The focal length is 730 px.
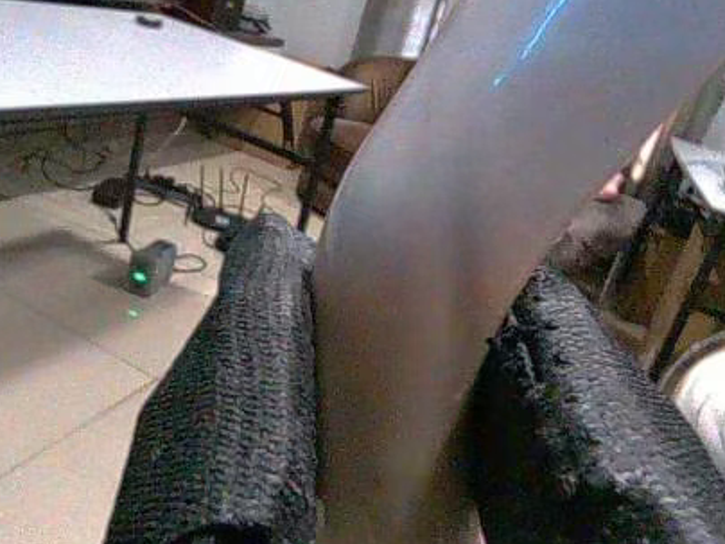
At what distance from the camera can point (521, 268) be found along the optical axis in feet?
0.231

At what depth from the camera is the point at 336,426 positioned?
7.8 centimetres

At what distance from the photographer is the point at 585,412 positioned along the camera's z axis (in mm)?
65

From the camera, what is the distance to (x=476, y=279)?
0.069m

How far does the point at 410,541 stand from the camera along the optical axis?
0.265ft

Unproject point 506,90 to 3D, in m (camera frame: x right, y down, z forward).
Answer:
(0.013, -0.017, 0.066)

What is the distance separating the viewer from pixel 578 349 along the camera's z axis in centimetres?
7.2

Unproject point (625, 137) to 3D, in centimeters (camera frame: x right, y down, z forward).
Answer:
(2.4, -1.3, 6.8)

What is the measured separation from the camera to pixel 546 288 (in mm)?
78

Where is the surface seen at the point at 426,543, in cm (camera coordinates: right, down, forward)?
(0.7, 2.9, 8.1)

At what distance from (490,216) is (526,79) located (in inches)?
0.50

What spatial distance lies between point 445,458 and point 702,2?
0.163 feet

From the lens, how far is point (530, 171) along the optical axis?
0.067 m

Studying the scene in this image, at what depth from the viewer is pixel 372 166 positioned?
0.237ft

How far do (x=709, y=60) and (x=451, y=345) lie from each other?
3.6cm

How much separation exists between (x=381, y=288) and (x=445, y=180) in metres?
0.012

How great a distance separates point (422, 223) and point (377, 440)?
0.023 m

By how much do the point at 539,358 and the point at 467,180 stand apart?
0.73 inches
